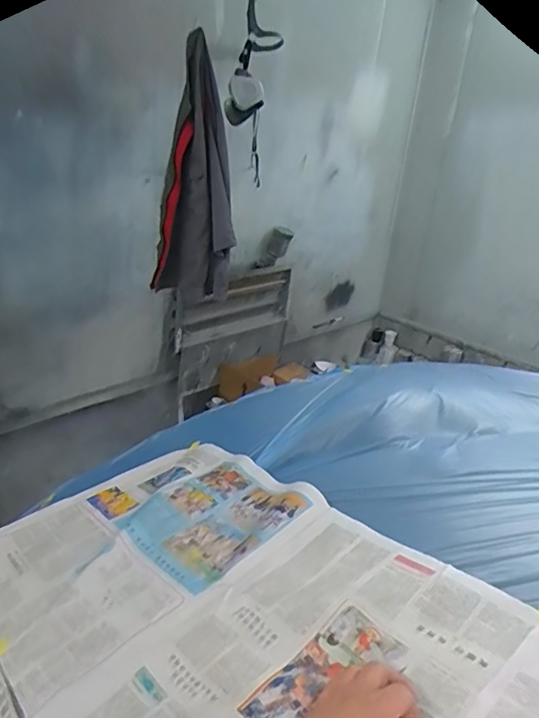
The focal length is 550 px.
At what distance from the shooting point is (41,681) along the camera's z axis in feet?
1.919

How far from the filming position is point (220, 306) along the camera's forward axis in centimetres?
235.7

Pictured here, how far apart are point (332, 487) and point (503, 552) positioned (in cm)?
27.5

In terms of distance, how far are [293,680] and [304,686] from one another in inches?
0.50

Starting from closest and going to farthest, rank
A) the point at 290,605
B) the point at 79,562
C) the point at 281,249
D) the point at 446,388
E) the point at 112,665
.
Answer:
the point at 112,665, the point at 290,605, the point at 79,562, the point at 446,388, the point at 281,249

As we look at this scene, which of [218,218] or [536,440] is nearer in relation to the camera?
[536,440]

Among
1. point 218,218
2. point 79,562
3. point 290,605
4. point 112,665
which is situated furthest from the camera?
point 218,218

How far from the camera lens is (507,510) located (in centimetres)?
79.5

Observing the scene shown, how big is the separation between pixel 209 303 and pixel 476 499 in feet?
5.349

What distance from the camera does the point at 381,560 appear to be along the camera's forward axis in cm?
71.3

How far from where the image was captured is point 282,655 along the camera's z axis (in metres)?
0.593

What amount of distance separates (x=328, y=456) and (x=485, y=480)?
261 mm

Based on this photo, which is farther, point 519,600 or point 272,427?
point 272,427

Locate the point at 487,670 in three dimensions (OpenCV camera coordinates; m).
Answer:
(0.223, 0.319, 0.558)

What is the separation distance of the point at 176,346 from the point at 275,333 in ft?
1.844

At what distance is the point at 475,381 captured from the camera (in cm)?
129.3

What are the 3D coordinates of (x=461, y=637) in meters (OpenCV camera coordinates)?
(0.211, 0.306, 0.597)

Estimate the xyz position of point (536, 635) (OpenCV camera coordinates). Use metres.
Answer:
(0.287, 0.298, 0.587)

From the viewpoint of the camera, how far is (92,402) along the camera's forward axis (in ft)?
7.171

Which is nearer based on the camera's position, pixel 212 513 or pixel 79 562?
pixel 79 562

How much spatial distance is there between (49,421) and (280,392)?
1.148 metres

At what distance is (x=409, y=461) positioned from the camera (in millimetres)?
950

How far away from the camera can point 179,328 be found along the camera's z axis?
2291 millimetres
